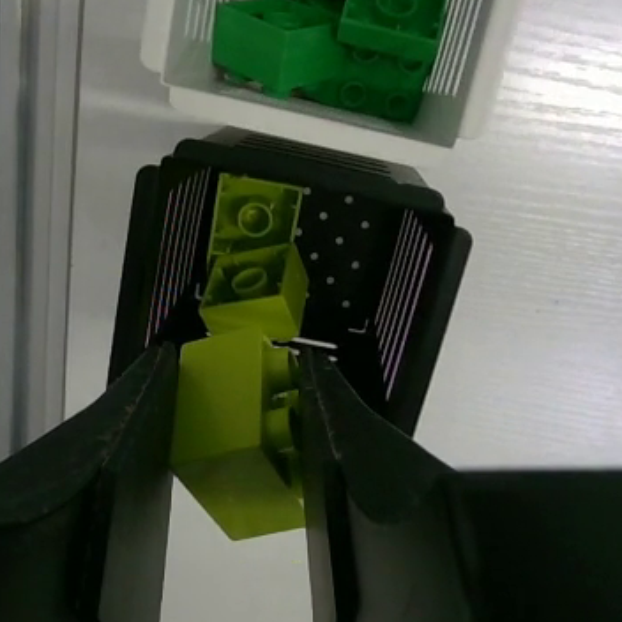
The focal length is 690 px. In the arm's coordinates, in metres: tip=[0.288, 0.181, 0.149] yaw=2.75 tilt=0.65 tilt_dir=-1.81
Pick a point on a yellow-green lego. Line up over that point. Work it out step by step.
Yellow-green lego: at (234, 379)
Spot straight below the gripper: (238, 364)
Gap right in the image ~ 0.001 m
Gap up in the image ~ 0.000 m
Image right, in the arm's axes = (cos(yaw), sin(yaw)) = (cos(2.75), sin(2.75)) = (-0.924, 0.382)
Image up, in the arm's axes = (-sin(yaw), cos(yaw)) = (-0.382, -0.924)
Move = gap right * image right + gap up * image up = 0.001 * (-0.924, 0.382) + 0.000 * (-0.382, -0.924) = (-0.001, 0.000) m
Target = tip + move = (0.288, 0.181) + (-0.001, 0.000) = (0.287, 0.181) m
Distance to move = sqrt((-0.001)**2 + 0.000**2) = 0.001 m
Lined up to begin with (within 0.02 m)? 0.001 < 0.02, so yes
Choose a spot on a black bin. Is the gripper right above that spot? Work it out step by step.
Black bin: at (382, 250)
Spot straight below the gripper: (238, 364)
Gap right in the image ~ 0.037 m
Gap up in the image ~ -0.001 m
Image right, in the arm's axes = (cos(yaw), sin(yaw)) = (cos(2.75), sin(2.75)) = (-0.924, 0.382)
Image up, in the arm's axes = (-sin(yaw), cos(yaw)) = (-0.382, -0.924)
Move = gap right * image right + gap up * image up = 0.037 * (-0.924, 0.382) + (-0.001) * (-0.382, -0.924) = (-0.034, 0.015) m
Target = tip + move = (0.288, 0.181) + (-0.034, 0.015) = (0.254, 0.196) m
Distance to move = sqrt((-0.034)**2 + 0.015**2) = 0.037 m
Lined up (within 0.02 m)? 0.037 >= 0.02, so no
